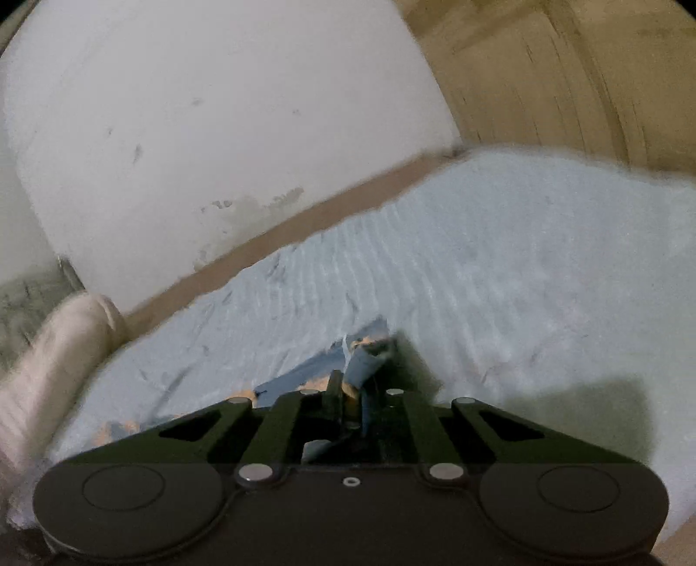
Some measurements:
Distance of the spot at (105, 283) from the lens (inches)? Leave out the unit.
61.0
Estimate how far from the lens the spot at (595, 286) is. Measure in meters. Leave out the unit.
0.177
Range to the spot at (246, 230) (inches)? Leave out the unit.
57.0
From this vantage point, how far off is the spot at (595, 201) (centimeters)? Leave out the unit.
25.0
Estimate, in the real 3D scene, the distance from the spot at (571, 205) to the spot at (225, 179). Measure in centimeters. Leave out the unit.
139.8
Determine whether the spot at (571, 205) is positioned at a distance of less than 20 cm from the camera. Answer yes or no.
no
